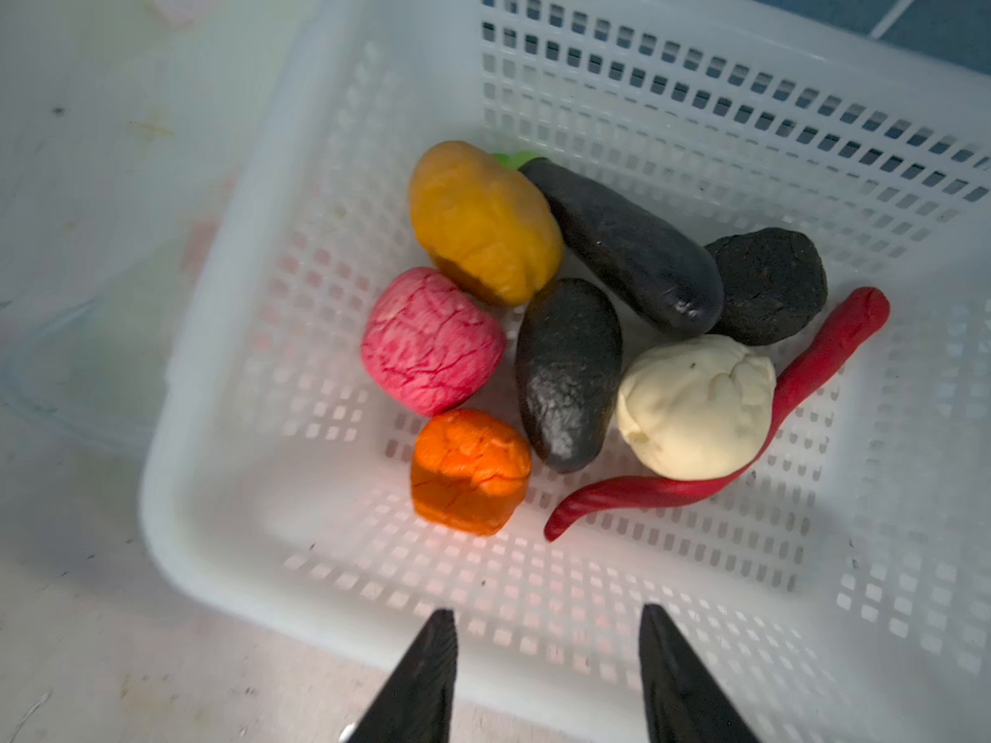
Prompt: What side-to-side motion aligns the claw with the white perforated plastic basket at [677, 109]? Report lengths in mm.
Response: right: 68 mm

Prompt: How far must I push the gripper forward so the fingertips line up with the white perforated plastic basket at [677, 109]? Report lengths in mm.
Response: 174 mm

